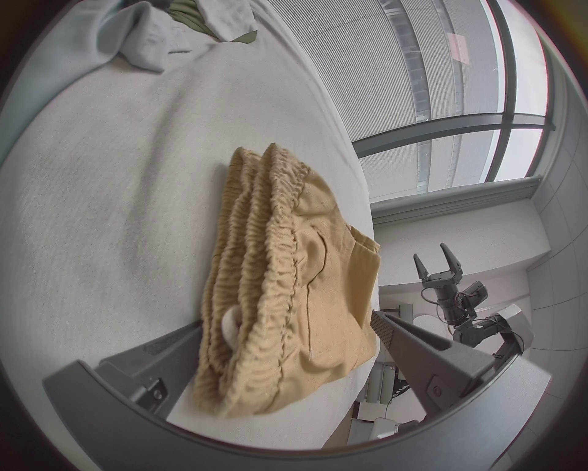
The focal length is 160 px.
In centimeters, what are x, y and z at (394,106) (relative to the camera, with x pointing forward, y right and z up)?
(84.3, 75.4, 96.1)

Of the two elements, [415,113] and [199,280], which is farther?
[415,113]

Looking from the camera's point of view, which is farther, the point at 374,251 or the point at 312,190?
the point at 374,251

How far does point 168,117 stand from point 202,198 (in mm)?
59

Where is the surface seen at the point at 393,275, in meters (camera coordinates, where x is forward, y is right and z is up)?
(1.674, 1.188, -0.477)

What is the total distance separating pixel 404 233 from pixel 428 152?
1.01 meters

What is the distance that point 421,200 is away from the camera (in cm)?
138.8

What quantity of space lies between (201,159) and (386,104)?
1397 millimetres

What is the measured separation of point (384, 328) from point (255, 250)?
0.09 meters

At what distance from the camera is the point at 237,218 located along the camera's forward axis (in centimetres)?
8.6

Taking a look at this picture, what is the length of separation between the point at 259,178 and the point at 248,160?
18mm

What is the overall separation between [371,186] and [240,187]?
66.98 inches

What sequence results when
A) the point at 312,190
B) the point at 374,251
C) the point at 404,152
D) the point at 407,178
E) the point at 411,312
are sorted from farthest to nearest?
the point at 411,312 > the point at 407,178 > the point at 404,152 > the point at 374,251 > the point at 312,190

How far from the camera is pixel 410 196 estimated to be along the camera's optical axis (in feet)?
4.75

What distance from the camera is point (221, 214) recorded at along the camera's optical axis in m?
0.10

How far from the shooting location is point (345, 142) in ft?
2.14

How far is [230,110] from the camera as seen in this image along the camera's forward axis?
0.364 ft

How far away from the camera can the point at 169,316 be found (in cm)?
6.0

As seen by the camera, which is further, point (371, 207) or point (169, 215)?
point (371, 207)

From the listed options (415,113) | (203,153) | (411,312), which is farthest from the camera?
(411,312)

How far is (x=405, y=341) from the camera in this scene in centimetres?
5.6

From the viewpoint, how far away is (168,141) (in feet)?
0.23

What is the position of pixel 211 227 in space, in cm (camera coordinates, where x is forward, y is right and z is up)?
(9.1, -5.0, 0.5)
